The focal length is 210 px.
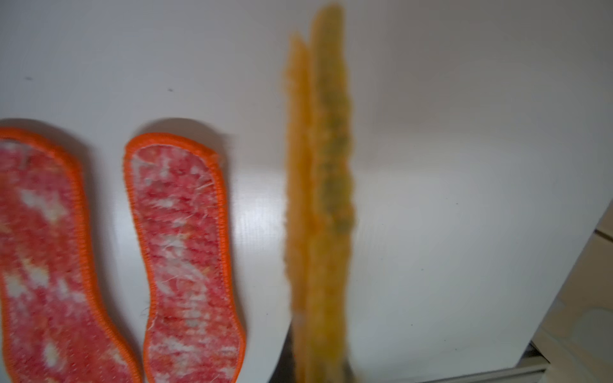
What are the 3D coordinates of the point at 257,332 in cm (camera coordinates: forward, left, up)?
(19.2, 4.8, -12.1)

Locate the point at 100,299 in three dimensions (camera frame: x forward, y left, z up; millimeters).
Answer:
(149, 147, -73)

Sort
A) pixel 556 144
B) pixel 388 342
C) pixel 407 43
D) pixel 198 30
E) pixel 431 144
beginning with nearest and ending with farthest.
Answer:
pixel 198 30
pixel 407 43
pixel 431 144
pixel 556 144
pixel 388 342

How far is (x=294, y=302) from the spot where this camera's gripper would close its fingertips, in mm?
103

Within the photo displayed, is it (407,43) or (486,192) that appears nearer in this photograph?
(407,43)

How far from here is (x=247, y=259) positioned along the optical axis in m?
0.166

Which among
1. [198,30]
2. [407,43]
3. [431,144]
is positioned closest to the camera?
[198,30]

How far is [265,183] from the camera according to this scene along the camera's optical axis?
0.148m

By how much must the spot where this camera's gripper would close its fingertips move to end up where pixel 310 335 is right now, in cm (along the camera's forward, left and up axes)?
(7.5, 0.1, -5.9)

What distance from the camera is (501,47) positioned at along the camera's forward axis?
14.7 cm

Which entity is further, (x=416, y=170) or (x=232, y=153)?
(x=416, y=170)

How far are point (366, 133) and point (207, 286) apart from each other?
0.506 feet

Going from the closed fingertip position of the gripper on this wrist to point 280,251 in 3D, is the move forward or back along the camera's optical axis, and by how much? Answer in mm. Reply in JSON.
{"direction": "forward", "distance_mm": 73}

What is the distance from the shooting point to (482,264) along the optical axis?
8.42 inches

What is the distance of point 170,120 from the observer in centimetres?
12.6

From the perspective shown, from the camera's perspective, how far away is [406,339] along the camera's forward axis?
0.231 m

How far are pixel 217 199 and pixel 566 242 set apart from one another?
345 millimetres

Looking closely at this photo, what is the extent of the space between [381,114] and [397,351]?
0.237 m

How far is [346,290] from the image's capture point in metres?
0.192

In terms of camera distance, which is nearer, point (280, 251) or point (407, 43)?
point (407, 43)

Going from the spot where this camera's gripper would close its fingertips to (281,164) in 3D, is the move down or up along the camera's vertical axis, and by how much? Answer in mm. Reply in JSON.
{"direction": "up", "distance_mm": 65}

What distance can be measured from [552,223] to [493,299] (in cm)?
9.3

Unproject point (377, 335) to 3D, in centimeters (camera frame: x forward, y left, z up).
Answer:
(22.1, -6.8, -14.2)

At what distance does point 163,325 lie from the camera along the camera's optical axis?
16.3 centimetres

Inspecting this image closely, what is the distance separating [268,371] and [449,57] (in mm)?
291

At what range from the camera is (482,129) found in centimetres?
16.5

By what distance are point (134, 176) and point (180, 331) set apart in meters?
0.119
